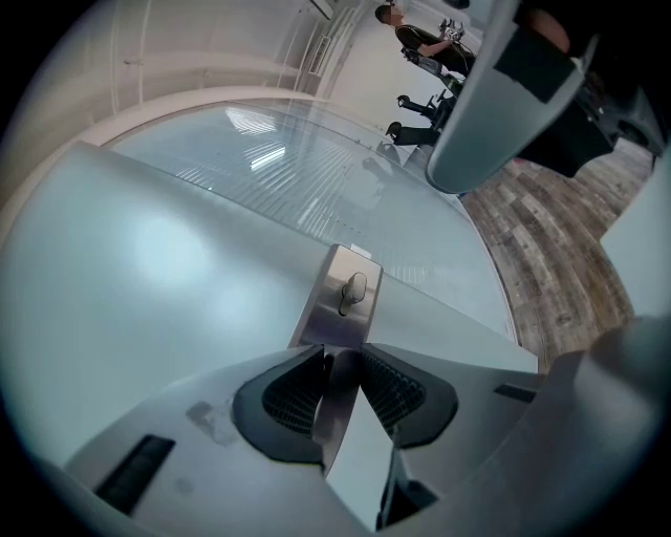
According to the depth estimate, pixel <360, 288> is 14.1 cm from the camera.
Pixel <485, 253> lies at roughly 89.7 cm from the camera.
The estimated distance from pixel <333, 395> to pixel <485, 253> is 133.7 cm.
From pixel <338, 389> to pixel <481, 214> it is 166.7 cm.
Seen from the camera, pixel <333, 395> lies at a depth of 9.5 cm.
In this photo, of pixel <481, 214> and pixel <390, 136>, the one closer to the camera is pixel <481, 214>.
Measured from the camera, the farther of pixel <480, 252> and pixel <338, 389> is pixel <480, 252>.
